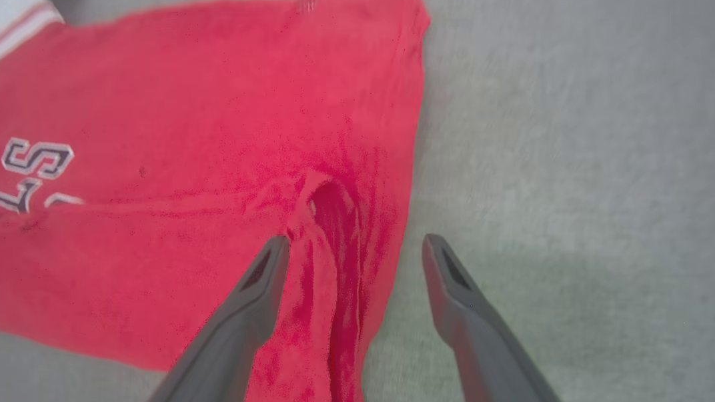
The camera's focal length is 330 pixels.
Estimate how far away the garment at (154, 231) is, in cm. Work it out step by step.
True size ≈ 23.1 cm
Edges: (138, 366), (182, 5)
Apparent size = √((182 − 138)² + (366 − 5)²) = 364 px
Distance = focal length × true size / apparent size = 330 × 23.1 / 364 = 20.9 cm
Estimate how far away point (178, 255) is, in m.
0.182
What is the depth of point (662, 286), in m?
0.131
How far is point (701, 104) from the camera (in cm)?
14.5
